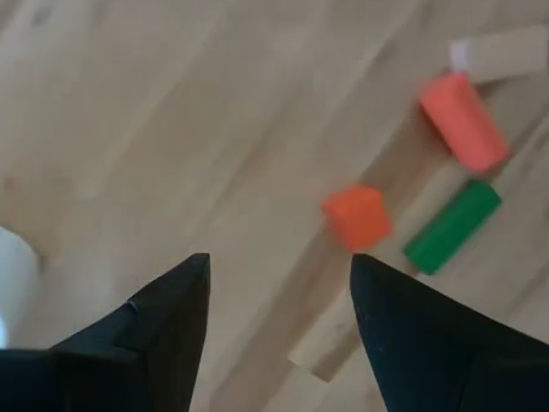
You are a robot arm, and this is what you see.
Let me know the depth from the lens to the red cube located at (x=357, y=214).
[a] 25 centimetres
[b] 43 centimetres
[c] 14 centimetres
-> a
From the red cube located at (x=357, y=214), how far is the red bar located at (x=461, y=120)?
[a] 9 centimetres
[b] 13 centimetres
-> a
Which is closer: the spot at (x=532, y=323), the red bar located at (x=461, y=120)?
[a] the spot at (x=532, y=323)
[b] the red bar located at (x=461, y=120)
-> b
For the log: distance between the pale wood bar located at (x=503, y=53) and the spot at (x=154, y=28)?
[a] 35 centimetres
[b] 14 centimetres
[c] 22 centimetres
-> c
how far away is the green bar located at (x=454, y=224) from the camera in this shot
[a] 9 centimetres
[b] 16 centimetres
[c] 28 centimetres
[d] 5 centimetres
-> c
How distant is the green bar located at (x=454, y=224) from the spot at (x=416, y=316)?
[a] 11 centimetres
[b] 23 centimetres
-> b
